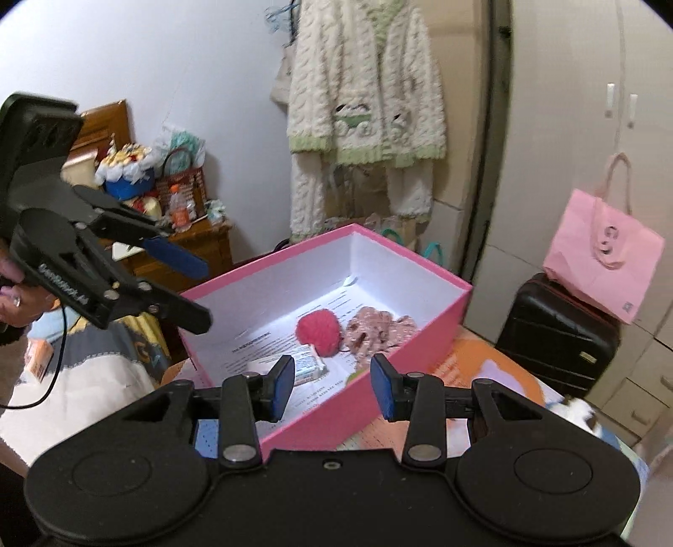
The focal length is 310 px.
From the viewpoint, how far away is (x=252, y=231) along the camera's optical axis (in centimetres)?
157.0

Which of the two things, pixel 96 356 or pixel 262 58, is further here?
pixel 262 58

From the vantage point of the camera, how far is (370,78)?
77.4 centimetres

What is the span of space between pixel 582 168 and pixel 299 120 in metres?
0.825

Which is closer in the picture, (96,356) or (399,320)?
(399,320)

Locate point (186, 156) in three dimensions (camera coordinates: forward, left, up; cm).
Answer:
(109.1, 58.6, 55.3)

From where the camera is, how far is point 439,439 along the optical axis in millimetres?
61

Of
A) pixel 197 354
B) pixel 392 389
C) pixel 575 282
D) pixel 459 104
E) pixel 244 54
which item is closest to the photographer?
pixel 392 389

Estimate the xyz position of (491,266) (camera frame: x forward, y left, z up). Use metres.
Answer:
(0.995, -0.563, 0.090)

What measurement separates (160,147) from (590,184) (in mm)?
1471

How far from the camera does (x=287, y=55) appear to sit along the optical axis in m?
1.064

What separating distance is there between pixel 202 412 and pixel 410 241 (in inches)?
47.12

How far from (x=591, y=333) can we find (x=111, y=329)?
131.9cm

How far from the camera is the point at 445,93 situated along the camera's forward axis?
929 millimetres

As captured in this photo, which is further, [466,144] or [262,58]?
[262,58]

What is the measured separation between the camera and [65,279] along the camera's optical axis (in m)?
0.109

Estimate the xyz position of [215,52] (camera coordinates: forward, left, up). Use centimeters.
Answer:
(99.2, 49.5, 103.4)

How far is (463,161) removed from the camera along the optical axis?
1.021m

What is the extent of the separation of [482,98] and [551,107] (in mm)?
315

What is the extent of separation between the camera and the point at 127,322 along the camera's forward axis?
0.832 meters

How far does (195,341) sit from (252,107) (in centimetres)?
127.3

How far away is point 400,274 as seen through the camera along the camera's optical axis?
0.421 meters

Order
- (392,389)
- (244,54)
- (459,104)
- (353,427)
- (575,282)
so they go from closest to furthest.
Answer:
1. (392,389)
2. (353,427)
3. (575,282)
4. (459,104)
5. (244,54)
